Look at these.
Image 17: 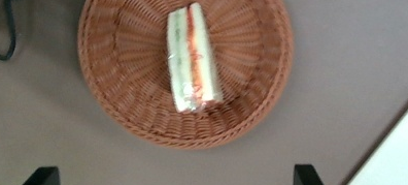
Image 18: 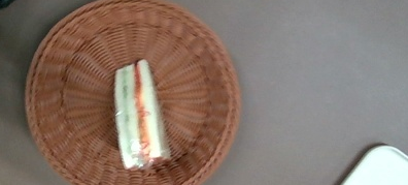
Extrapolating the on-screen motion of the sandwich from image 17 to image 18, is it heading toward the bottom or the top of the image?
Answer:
the bottom
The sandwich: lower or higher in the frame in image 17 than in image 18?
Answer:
higher
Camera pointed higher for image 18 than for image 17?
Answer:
yes
